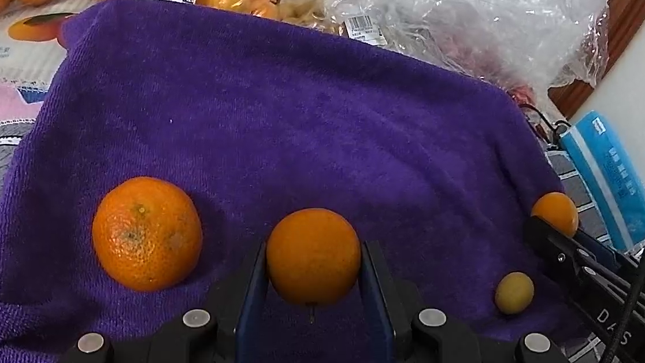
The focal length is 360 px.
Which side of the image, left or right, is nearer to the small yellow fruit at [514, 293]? right
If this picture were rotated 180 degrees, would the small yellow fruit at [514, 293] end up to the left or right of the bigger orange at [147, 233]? left
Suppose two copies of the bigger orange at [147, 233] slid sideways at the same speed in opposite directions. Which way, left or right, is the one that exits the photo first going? left
